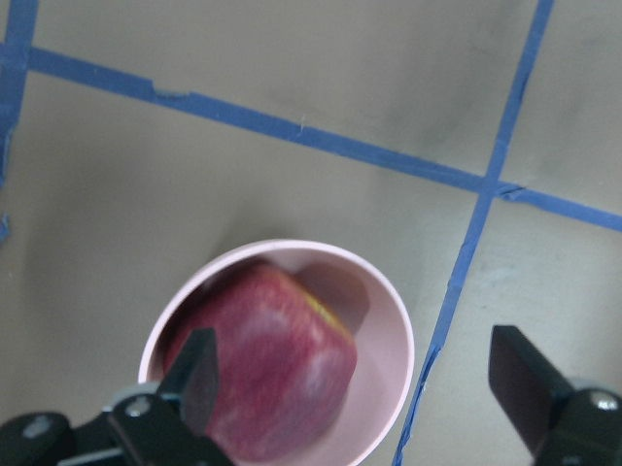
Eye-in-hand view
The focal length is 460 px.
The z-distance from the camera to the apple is 201 mm.
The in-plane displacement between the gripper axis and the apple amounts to 27 mm left and 22 mm down.
